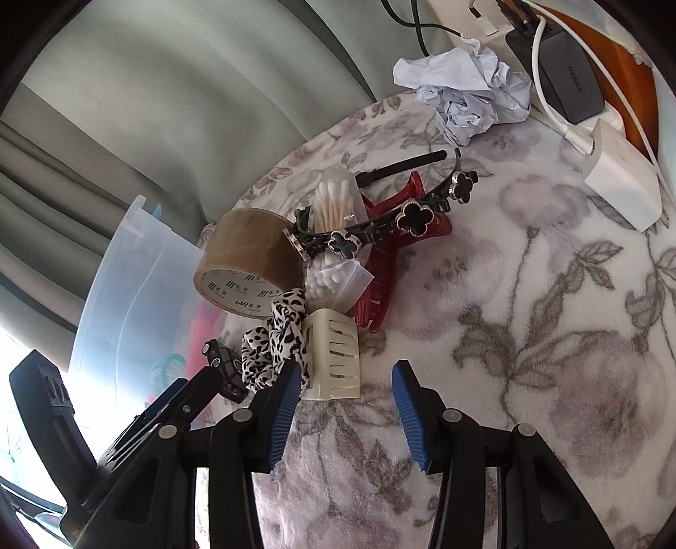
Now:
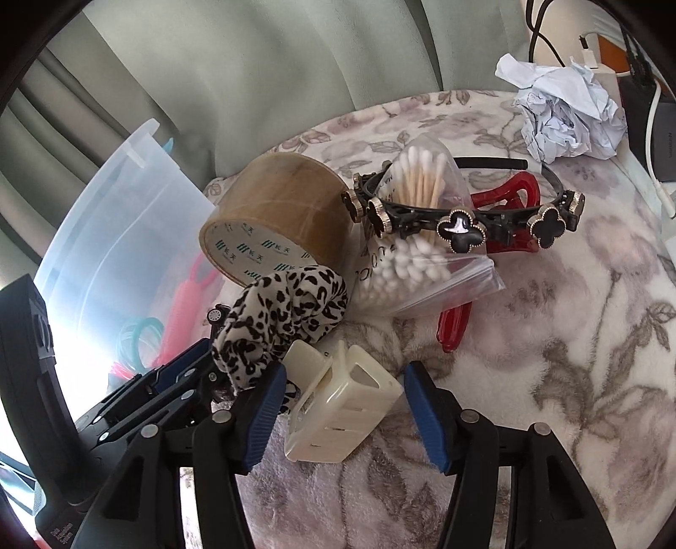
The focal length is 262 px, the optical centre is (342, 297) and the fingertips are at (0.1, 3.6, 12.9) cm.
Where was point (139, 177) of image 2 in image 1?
[139, 243]
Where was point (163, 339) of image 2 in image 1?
[186, 369]
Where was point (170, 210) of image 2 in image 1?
[173, 264]
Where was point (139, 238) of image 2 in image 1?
[152, 292]
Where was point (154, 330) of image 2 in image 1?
[177, 363]
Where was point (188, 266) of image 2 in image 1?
[197, 307]
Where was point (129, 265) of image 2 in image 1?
[149, 315]
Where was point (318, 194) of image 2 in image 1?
[267, 235]
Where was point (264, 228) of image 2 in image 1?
[236, 269]
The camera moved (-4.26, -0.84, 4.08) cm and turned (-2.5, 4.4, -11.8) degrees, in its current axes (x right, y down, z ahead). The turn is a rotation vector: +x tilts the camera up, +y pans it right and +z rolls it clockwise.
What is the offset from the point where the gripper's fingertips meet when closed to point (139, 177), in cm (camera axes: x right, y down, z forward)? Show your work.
Same point in image 1: (139, 243)
Lens distortion: too large to triangulate
Depth ≈ 14.5 cm
Right of the camera ≈ -16.3 cm
Down from the camera ≈ -9.7 cm
Offset = (right, down, depth) − fingertips = (-16.3, -9.7, 14.5) − (0.1, 3.6, 12.9) = (-16.4, -13.3, 1.6) cm
Between the fingers? no
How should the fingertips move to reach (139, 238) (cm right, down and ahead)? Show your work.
Same point in image 1: (152, 292)
Lens distortion: significant, but it mostly cancels in the depth
With the camera's turn undone = (152, 292) rotated by (2.5, -4.4, 11.8) degrees = (125, 236)
Disparity in x = 125 − 139 = -14 px
Pixels from centre = 125 − 342 = -217 px
Depth = (focal length × move right − pixels from centre × move ahead) / disparity = (262 × (-4.26) − (-217) × 4.08) / (-14) = (-1116.12 − (-885.36)) / (-14) = -230.76 / (-14) = 16.5 cm
Right of the camera ≈ -17.0 cm
Down from the camera ≈ -4.9 cm
Offset = (right, down, depth) − fingertips = (-17.0, -4.9, 16.5) − (0.1, 3.6, 12.9) = (-17.1, -8.5, 3.6) cm
Between the fingers? no
